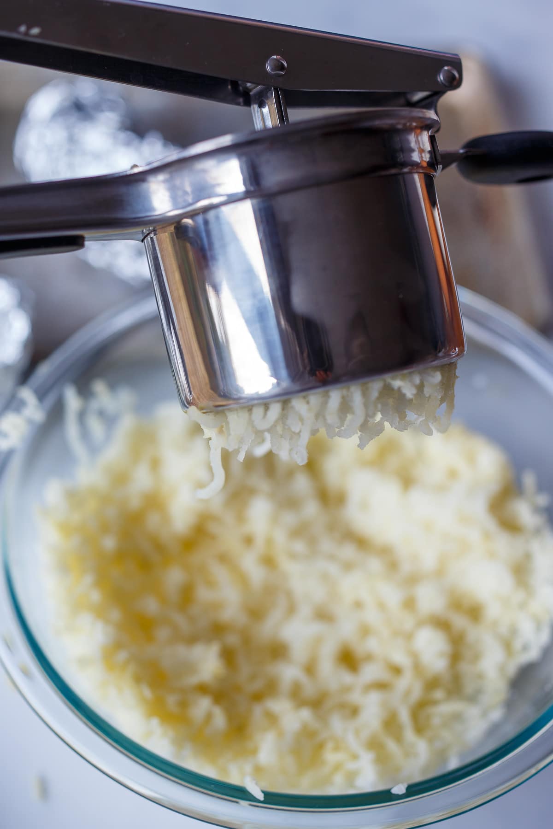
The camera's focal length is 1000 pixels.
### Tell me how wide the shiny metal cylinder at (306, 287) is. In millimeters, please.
About 78 millimeters.

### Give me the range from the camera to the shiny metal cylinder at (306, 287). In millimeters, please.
About 265 millimeters.

